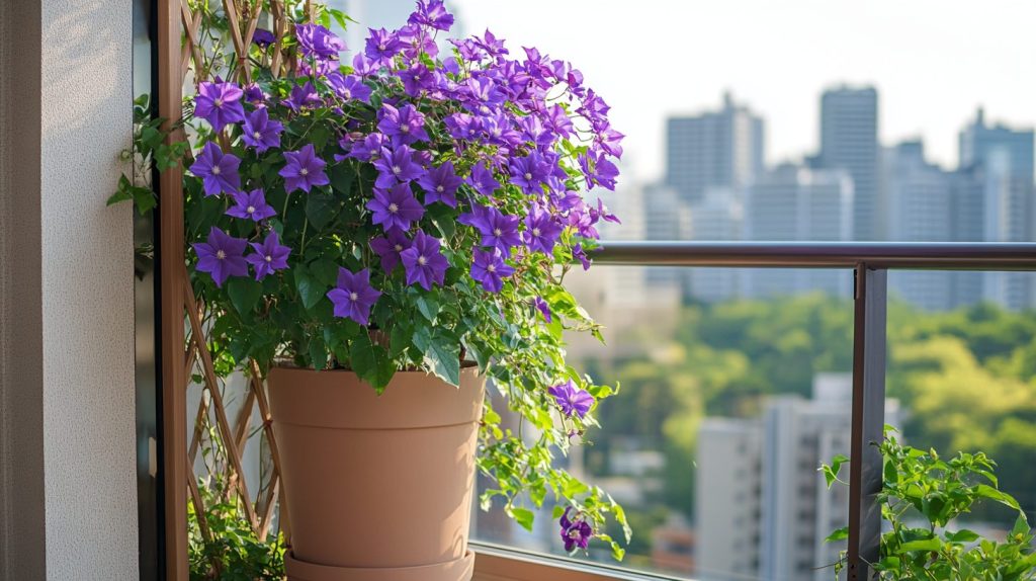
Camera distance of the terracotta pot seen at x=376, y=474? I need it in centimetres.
The depth is 209.2 centimetres.
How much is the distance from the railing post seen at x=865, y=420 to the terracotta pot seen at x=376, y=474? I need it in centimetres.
That's roughly 76.4 centimetres.
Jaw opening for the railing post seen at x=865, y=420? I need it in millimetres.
About 48 millimetres.
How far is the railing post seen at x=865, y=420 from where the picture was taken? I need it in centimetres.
Close to 221.7 centimetres.
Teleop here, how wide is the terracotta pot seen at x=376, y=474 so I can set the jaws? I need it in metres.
I'd say 0.300 metres.
